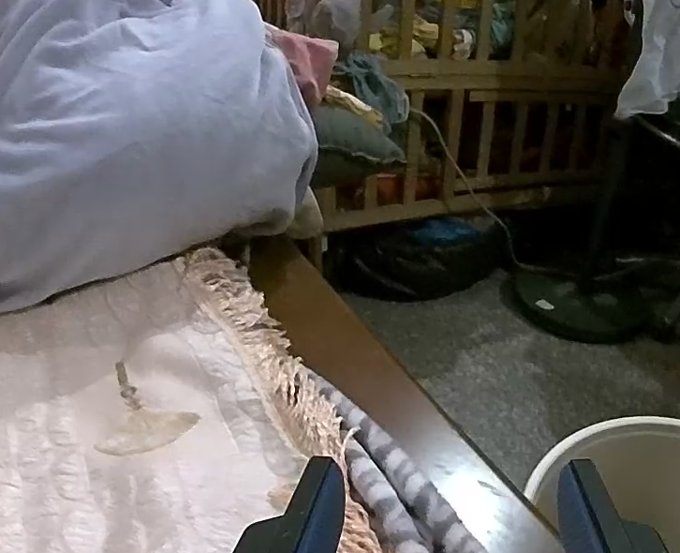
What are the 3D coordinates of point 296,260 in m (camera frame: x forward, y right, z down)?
(0.553, -0.042, -0.016)

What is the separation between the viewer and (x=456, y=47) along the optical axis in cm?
110.2

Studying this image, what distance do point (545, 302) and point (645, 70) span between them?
57.5 centimetres

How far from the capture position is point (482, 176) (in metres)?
1.283

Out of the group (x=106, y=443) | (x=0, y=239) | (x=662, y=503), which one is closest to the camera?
(x=106, y=443)

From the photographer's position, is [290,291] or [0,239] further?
[290,291]

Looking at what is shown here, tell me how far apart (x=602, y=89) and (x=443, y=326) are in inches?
27.73

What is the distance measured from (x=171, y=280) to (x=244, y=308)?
2.97 inches

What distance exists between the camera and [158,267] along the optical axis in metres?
0.480

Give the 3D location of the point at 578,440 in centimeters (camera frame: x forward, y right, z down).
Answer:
(44.2, 19.8, 13.7)

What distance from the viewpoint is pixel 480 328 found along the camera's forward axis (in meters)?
1.249

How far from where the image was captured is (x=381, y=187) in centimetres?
125.3

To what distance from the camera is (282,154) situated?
1.593ft

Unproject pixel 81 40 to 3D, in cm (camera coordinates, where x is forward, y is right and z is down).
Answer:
(45.4, -24.0, -21.3)

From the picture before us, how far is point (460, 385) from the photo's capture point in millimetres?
1083

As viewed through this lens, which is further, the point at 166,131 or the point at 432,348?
the point at 432,348

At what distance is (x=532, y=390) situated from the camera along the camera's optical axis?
106.3 centimetres

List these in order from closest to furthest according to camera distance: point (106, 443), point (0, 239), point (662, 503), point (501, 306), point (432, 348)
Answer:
1. point (106, 443)
2. point (0, 239)
3. point (662, 503)
4. point (432, 348)
5. point (501, 306)

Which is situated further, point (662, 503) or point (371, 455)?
point (662, 503)

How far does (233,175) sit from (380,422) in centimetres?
23.3

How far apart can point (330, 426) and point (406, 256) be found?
0.990m

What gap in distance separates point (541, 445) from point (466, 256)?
0.519m

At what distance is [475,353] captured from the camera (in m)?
1.166
